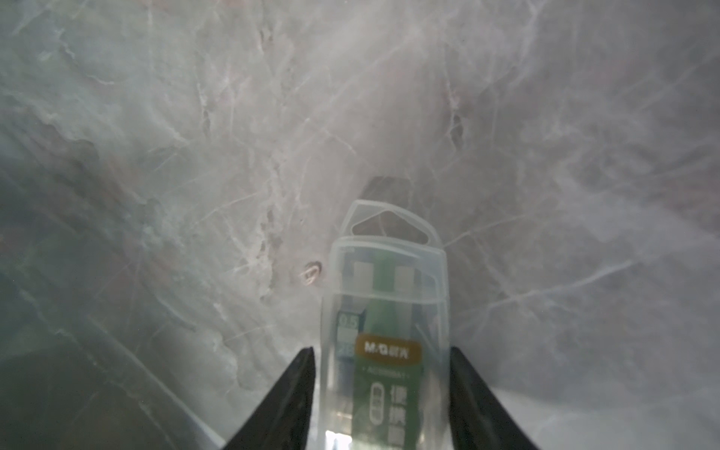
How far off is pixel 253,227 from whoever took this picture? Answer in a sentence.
The distance between the camera and pixel 253,227 comes out to 106 mm.

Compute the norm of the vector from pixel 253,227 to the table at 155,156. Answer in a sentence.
The straight-line distance between pixel 253,227 and the table at 155,156 is 57 mm.

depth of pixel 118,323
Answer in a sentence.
The estimated depth of pixel 118,323 from the camera is 122 mm.

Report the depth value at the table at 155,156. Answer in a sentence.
Along the camera's viewing axis, the table at 155,156 is 113 mm out.

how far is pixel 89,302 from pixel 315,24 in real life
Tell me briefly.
As the crow flies, pixel 315,24 to pixel 89,302 is 162 mm.

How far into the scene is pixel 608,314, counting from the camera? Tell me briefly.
In camera coordinates, pixel 608,314 has a depth of 84 mm.

